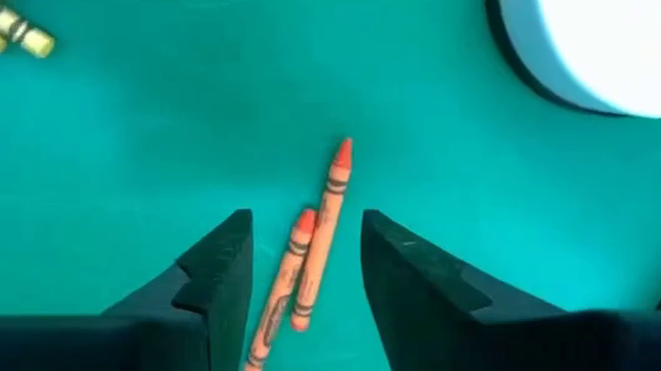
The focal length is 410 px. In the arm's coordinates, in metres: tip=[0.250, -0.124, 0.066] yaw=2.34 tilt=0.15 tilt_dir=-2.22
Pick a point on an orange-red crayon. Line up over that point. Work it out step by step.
Orange-red crayon: at (342, 166)
Where the gripper would land: (304, 172)
Offset right in the image ≈ 0.016 m
Offset up in the image ≈ 0.004 m
Image right, in the arm's axes = (cos(yaw), sin(yaw)) = (cos(2.34), sin(2.34)) = (-0.696, 0.718)
Image up, in the arm's axes = (-sin(yaw), cos(yaw)) = (-0.718, -0.696)
Move = offset right · image right + offset up · image up = 0.016 · (-0.696, 0.718) + 0.004 · (-0.718, -0.696) = (-0.014, 0.009) m
New position = tip + move = (0.250, -0.124) + (-0.014, 0.009) = (0.236, -0.115) m
Length of the move = √((-0.014)² + 0.009²) = 0.017 m
Lined up before moving (within 0.02 m)? 0.017 < 0.02, so yes
